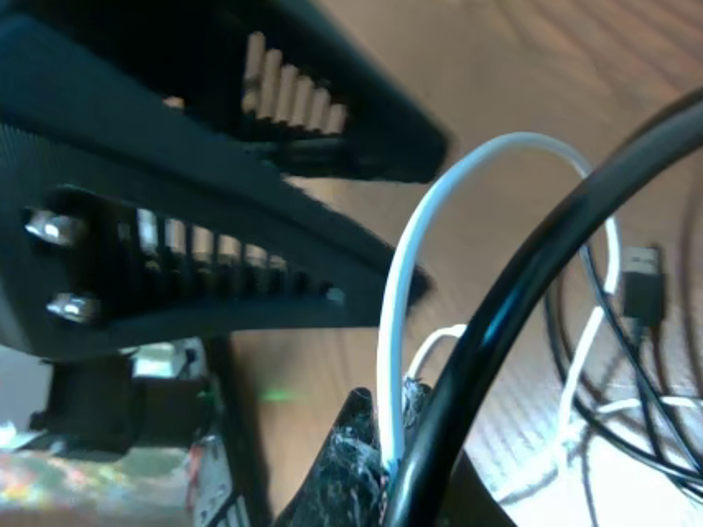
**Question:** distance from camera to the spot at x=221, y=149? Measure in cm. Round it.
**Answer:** 8 cm

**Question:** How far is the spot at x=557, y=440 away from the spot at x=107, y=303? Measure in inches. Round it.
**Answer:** 9 in

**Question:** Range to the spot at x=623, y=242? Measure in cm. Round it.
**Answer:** 25 cm

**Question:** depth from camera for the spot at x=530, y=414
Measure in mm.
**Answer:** 268 mm

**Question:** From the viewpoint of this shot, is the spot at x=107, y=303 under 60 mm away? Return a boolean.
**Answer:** False

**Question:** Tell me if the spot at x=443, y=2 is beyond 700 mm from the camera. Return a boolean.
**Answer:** False

